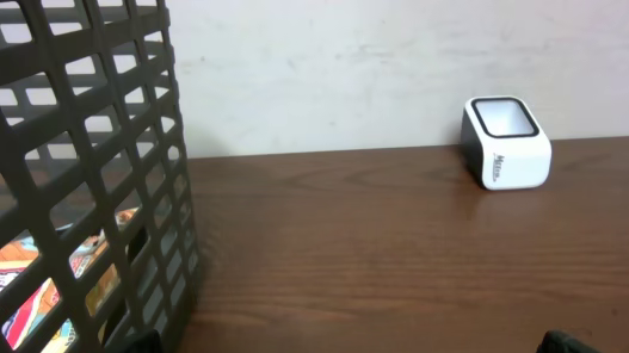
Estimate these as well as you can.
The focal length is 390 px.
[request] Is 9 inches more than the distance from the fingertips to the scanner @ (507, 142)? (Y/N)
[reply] N.
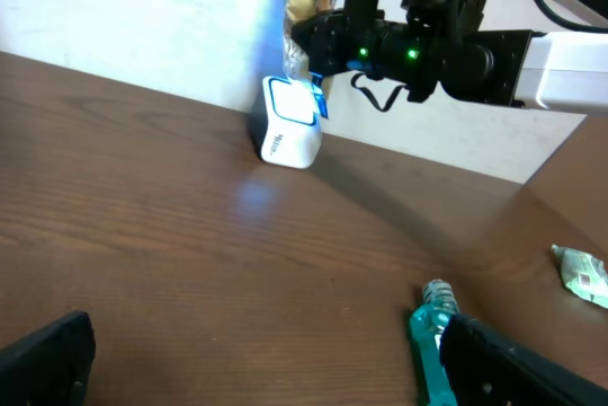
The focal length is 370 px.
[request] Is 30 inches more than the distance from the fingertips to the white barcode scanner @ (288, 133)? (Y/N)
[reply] Y.
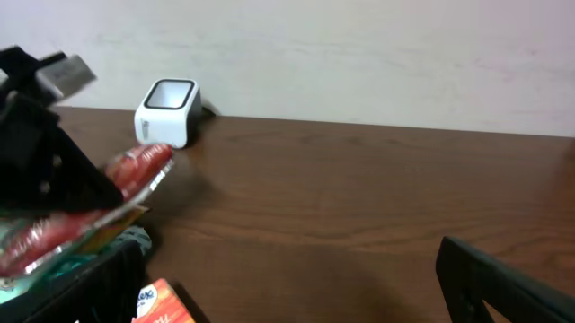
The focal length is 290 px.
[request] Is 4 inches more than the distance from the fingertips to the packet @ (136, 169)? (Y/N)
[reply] N.
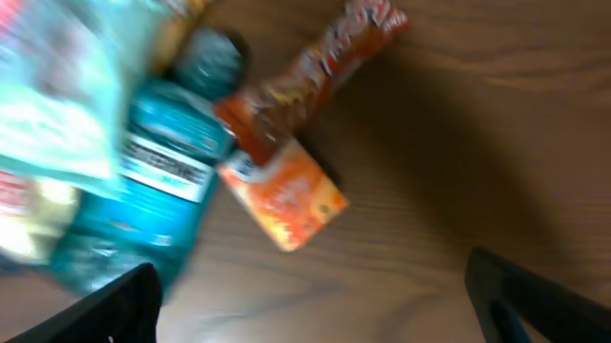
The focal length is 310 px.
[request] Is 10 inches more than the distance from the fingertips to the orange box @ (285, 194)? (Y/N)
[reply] Y.
